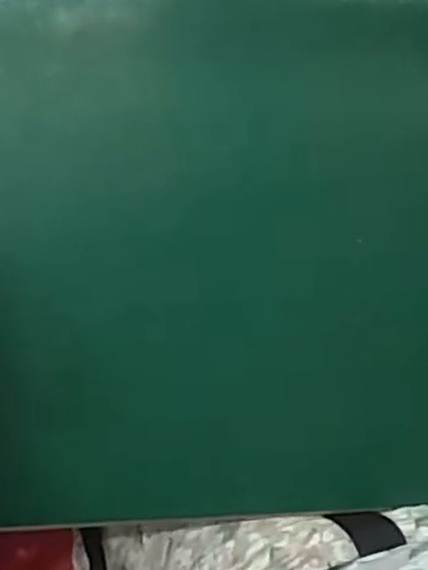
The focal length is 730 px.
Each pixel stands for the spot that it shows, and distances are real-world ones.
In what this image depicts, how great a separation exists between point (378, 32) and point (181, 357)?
0.227 meters

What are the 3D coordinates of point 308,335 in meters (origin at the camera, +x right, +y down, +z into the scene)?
(0.061, 0.033, 0.461)

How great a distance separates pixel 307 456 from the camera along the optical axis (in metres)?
0.451

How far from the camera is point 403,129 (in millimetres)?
440

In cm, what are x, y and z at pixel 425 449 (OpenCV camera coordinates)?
(13.3, 10.4, 44.3)

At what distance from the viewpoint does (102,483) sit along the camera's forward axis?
422 millimetres

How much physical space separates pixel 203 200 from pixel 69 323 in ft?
0.338

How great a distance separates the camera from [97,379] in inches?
16.79

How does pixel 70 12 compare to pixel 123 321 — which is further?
pixel 123 321

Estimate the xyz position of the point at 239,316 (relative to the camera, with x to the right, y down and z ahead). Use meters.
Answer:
(0.017, 0.020, 0.455)

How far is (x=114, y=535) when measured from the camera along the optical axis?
0.480m

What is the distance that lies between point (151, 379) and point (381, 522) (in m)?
0.161

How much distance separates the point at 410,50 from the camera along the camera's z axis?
424 millimetres

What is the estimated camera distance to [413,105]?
1.426ft

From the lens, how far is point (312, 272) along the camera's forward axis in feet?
1.513

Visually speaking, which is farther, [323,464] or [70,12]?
[323,464]

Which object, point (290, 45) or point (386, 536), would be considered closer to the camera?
point (386, 536)

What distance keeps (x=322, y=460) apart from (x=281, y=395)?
4.8 centimetres

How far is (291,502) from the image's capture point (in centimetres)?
44.5

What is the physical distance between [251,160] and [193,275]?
78 mm

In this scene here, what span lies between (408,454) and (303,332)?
0.101 m
